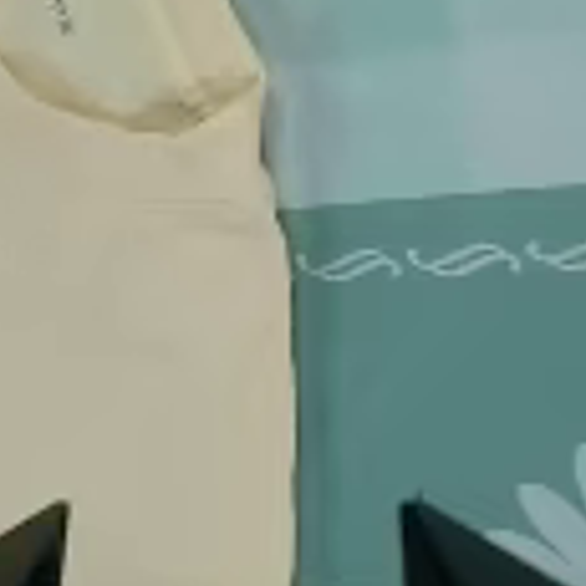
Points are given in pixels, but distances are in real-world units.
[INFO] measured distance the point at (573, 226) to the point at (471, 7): 7 cm.
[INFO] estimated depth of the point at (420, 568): 18 cm.
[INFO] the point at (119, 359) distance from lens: 39 cm.
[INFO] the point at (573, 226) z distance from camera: 33 cm.
